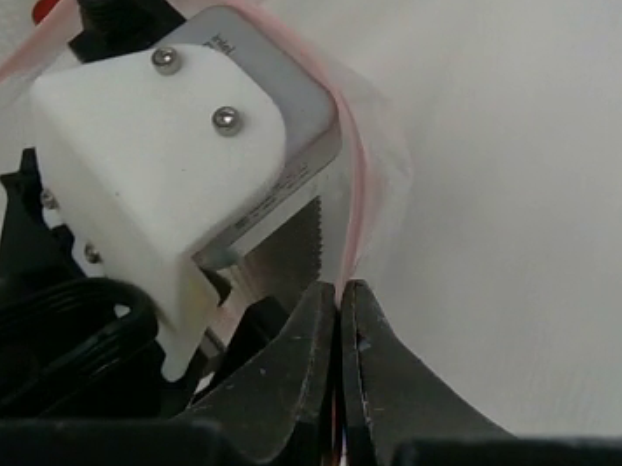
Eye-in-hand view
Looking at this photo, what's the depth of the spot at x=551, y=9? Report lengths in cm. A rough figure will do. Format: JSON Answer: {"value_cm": 41}
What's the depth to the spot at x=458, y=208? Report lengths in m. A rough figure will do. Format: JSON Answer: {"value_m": 0.40}
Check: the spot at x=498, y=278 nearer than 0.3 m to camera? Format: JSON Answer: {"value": false}
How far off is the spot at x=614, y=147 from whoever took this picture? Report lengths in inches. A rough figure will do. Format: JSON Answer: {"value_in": 15}
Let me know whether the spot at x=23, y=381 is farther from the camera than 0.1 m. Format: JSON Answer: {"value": true}
